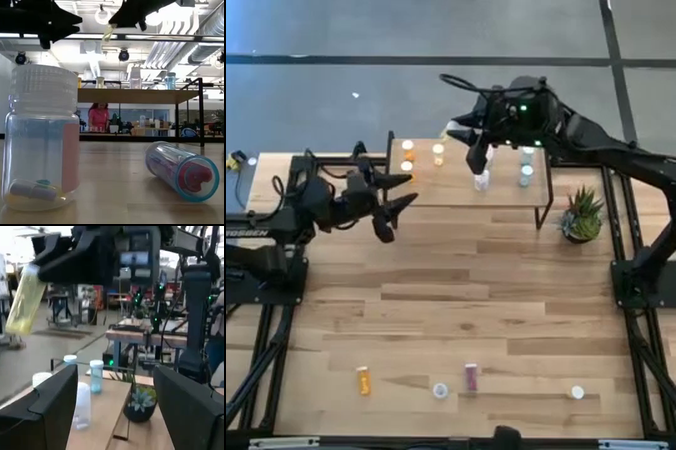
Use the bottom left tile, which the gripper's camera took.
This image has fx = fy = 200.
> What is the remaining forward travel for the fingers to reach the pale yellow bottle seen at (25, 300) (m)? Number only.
0.094
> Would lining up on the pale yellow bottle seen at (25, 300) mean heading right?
no
